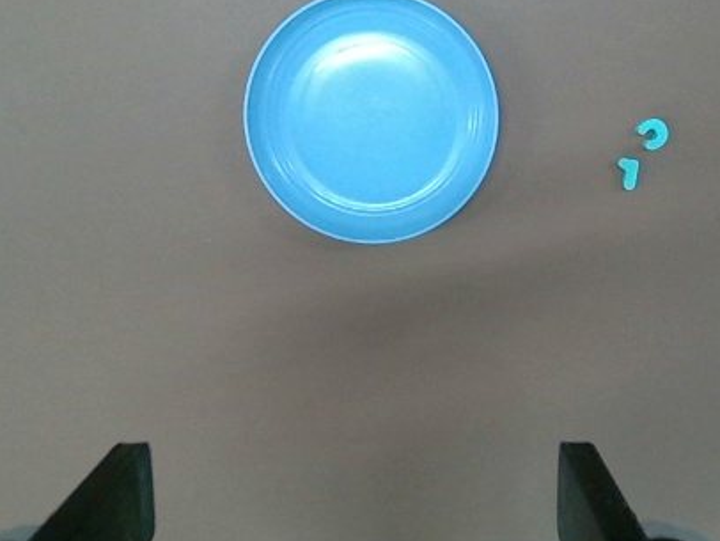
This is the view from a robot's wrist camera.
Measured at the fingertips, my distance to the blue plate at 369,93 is 41.0 cm.
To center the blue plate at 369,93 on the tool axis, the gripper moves 1.5 cm to the left and 11.1 cm up.
